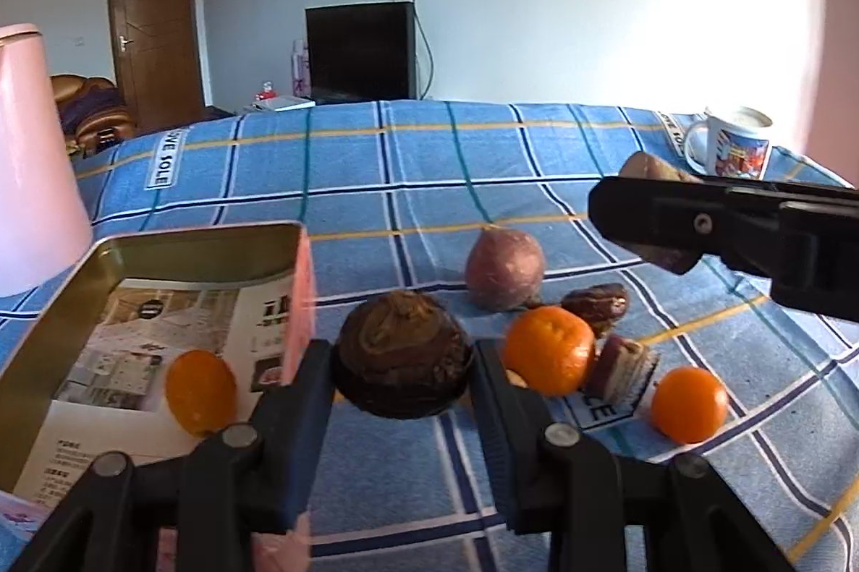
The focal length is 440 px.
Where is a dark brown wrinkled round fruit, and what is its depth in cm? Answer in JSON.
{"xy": [404, 364], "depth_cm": 10.6}
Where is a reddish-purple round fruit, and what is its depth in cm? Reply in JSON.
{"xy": [502, 268], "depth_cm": 23.6}
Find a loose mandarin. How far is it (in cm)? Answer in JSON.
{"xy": [549, 350], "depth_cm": 18.7}
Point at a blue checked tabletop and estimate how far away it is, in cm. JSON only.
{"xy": [399, 180], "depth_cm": 41.7}
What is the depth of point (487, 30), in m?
1.471
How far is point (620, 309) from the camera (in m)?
0.224
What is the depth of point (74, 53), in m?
2.872
